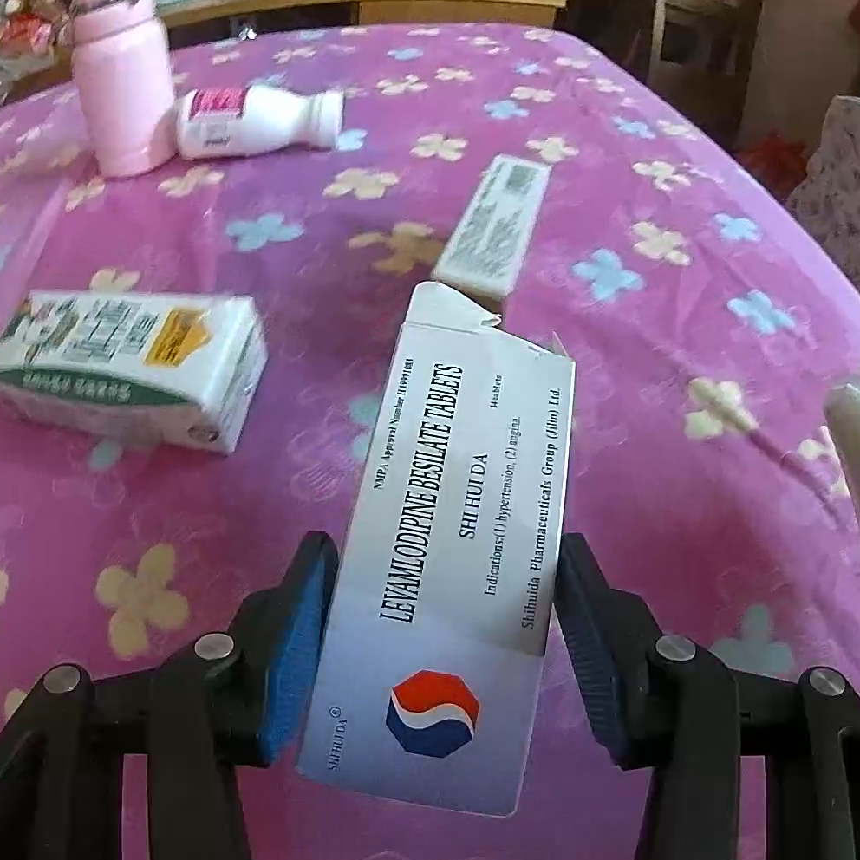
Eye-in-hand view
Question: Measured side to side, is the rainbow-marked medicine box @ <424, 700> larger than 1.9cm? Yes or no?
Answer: yes

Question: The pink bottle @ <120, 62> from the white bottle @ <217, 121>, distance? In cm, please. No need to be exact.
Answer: 8cm

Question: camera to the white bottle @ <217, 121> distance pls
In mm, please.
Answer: 279mm

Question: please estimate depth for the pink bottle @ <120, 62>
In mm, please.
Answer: 235mm

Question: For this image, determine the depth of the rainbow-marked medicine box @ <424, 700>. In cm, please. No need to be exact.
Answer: 9cm

